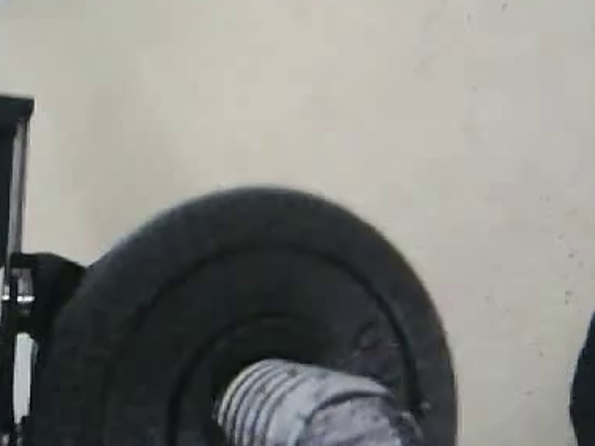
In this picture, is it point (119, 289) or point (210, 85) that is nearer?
point (119, 289)

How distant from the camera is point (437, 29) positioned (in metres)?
0.38

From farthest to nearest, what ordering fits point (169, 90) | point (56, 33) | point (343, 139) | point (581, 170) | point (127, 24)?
point (56, 33), point (127, 24), point (169, 90), point (343, 139), point (581, 170)

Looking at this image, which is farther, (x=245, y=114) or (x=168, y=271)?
(x=245, y=114)

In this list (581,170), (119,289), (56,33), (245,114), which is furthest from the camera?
(56,33)

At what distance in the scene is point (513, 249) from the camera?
319mm

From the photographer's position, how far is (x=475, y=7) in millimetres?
373

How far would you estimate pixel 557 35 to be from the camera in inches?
13.36

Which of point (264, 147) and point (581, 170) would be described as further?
point (264, 147)

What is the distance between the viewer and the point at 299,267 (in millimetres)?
136

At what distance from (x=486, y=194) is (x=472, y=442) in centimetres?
10.0

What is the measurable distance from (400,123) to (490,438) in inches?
5.91

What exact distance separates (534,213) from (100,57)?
1.269 ft

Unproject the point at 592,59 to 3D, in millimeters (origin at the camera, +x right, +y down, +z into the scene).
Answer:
(122, -68, 325)

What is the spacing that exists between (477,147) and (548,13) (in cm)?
6.8

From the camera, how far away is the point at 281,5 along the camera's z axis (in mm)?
468

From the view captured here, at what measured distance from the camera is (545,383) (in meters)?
0.29

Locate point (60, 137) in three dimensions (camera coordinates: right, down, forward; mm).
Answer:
(-181, -65, 585)

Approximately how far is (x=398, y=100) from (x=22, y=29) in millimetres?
454

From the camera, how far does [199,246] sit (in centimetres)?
13.1

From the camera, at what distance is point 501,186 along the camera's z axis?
13.07 inches

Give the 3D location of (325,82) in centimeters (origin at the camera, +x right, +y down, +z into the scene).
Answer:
(1.6, -7.6, 42.0)

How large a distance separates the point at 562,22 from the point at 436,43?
0.06m
